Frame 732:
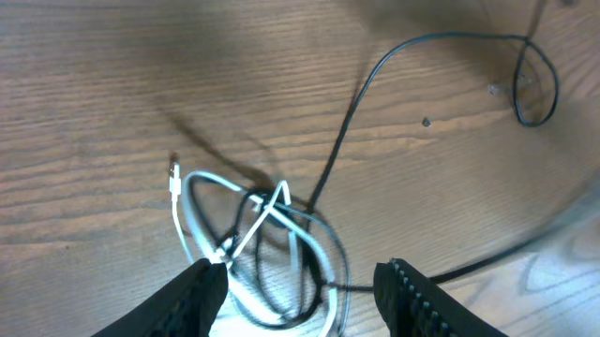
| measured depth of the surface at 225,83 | 12 inches |
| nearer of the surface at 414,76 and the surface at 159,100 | the surface at 159,100 |
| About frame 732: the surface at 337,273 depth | 12 inches |
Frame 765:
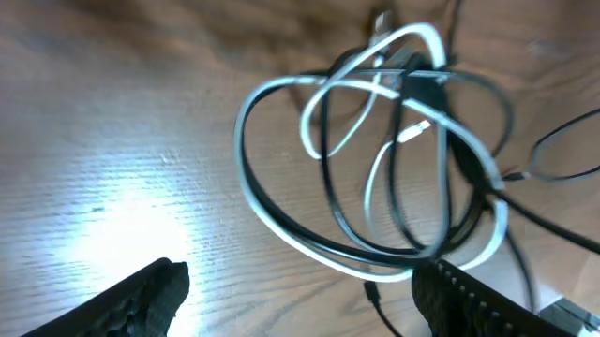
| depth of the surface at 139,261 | 7 inches |
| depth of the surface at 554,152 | 16 inches |
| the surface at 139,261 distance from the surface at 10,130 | 4 inches |
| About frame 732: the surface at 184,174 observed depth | 11 inches |
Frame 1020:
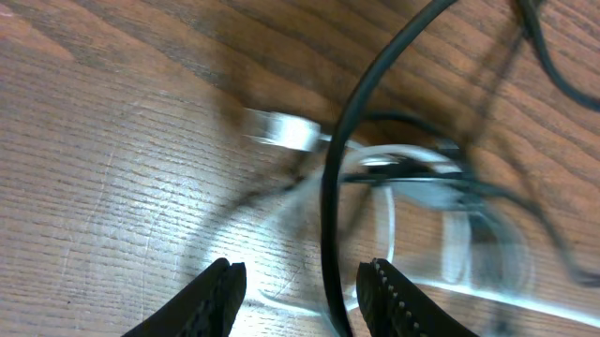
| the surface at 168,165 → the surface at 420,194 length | 5 inches |
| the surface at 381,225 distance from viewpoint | 6 inches |
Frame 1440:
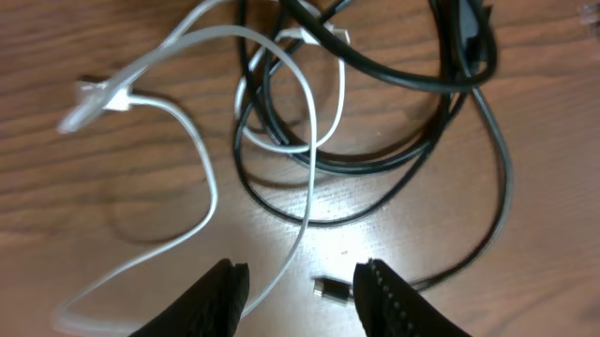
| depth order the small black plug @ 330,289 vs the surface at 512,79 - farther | the small black plug @ 330,289 |
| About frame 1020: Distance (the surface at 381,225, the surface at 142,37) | 6 inches |
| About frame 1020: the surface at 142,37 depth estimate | 5 inches |
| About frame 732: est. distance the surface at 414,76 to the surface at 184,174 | 11 inches |
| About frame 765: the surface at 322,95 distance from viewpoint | 8 inches |
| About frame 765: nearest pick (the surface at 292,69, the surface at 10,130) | the surface at 10,130 |
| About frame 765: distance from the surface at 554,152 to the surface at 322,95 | 15 inches |
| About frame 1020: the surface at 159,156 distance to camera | 5 inches |
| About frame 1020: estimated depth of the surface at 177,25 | 5 inches |
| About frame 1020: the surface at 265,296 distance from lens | 6 inches |
